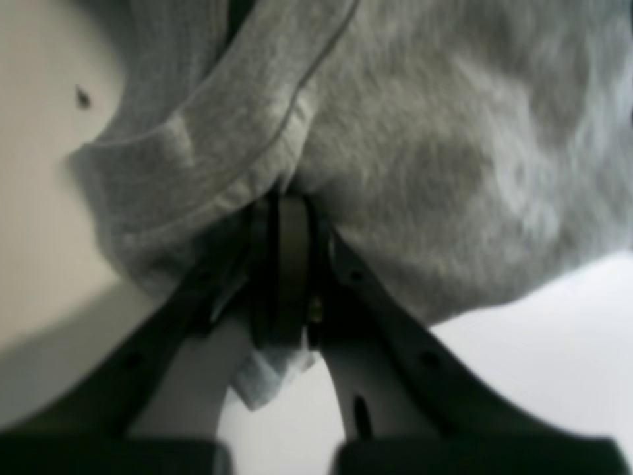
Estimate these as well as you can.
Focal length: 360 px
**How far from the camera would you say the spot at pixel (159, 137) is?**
It's 9.1 centimeters away.

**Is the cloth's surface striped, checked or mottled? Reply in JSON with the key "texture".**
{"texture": "mottled"}

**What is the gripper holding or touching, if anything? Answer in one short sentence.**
The gripper is pinching a piece of grey fabric.

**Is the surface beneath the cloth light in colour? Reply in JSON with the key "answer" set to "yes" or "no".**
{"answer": "yes"}

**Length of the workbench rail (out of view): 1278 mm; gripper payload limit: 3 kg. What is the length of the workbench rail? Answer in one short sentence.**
The workbench rail is 1278 mm long.

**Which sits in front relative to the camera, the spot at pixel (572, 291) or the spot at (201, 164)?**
The spot at (201, 164), it seems.

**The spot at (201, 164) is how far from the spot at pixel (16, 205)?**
Somewhere around 4.8 centimeters.

